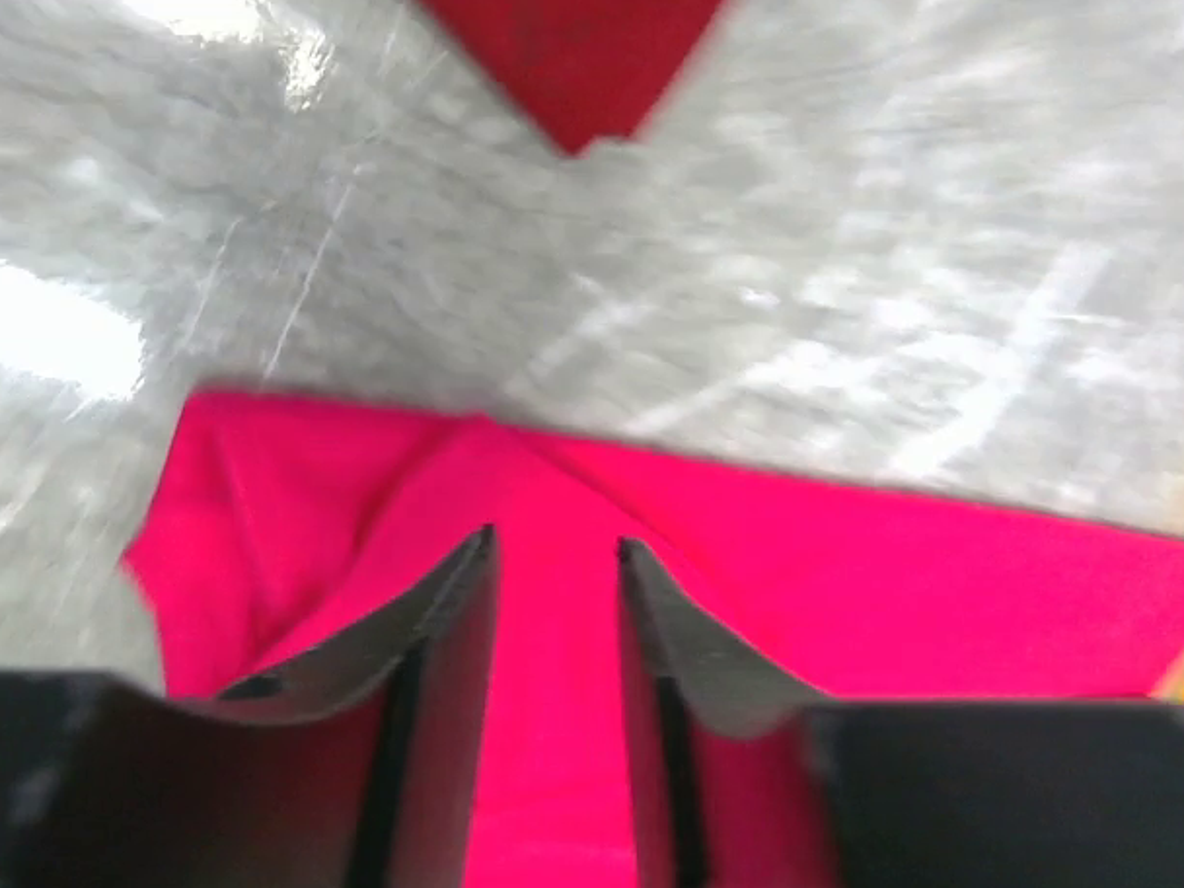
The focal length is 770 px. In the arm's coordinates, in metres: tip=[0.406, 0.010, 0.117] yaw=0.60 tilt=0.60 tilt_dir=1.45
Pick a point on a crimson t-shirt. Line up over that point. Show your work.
Crimson t-shirt: pixel (904, 592)
Going straight down, the gripper lands at: (428, 381)
Error right in the image: about 0.224 m
Error up in the image: about -0.139 m
Image right, in the arm's axes = (cos(yaw), sin(yaw)) = (cos(0.60), sin(0.60)) = (0.825, 0.565)
Image up, in the arm's axes = (-sin(yaw), cos(yaw)) = (-0.565, 0.825)
Move = error right * image right + error up * image up = 0.224 * (0.825, 0.565) + (-0.139) * (-0.565, 0.825) = (0.263, 0.012) m
Target = tip + move = (0.406, 0.010) + (0.263, 0.012) = (0.669, 0.022) m
Length of the move = sqrt(0.263^2 + 0.012^2) = 0.263 m
Lined up already (within 0.02 m)? 0.263 >= 0.02, so no
